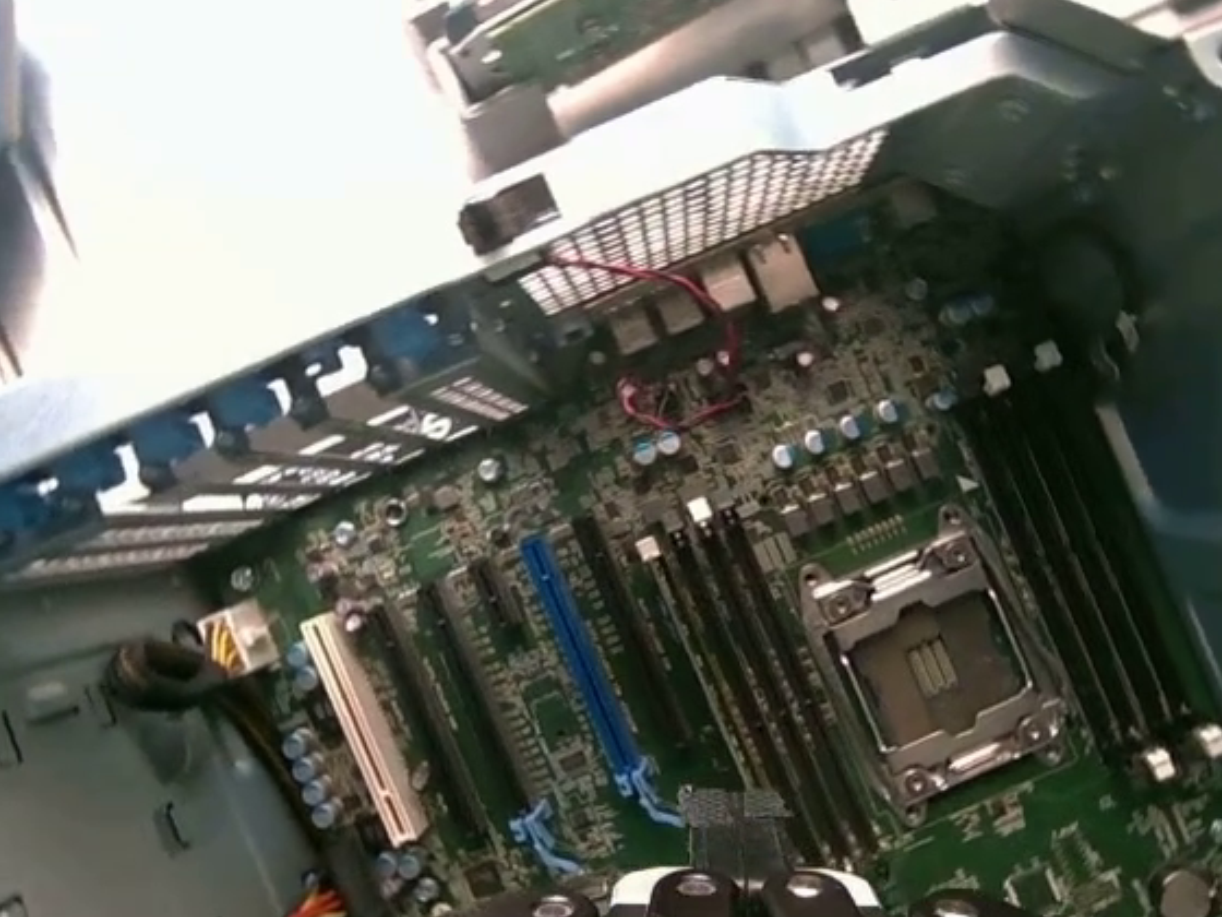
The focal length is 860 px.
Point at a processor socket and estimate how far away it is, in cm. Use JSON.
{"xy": [943, 697], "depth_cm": 31.3}
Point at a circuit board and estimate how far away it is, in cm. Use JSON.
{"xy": [579, 575], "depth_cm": 31.8}
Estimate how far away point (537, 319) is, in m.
0.279
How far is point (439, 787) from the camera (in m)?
0.309
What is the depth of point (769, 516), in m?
0.318
